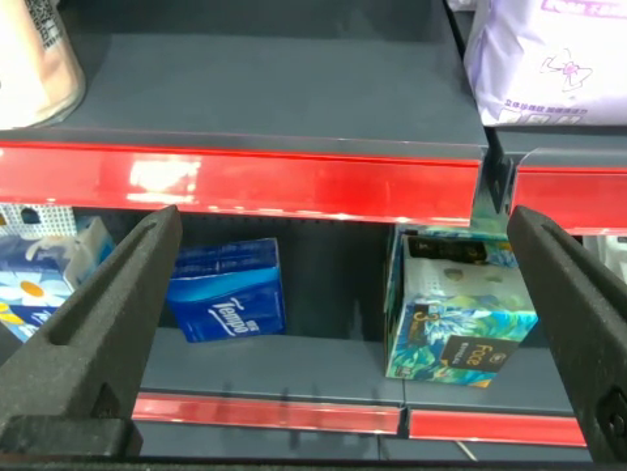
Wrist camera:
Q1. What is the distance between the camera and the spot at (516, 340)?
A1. 472 millimetres

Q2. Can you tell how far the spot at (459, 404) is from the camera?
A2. 571 millimetres

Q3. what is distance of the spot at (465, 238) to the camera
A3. 487 millimetres

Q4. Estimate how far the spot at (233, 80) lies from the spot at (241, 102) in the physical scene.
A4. 29 millimetres

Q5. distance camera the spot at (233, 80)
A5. 302 millimetres

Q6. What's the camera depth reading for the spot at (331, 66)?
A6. 314 millimetres

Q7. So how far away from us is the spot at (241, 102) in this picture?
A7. 285 millimetres

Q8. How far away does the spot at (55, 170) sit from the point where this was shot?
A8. 264 millimetres

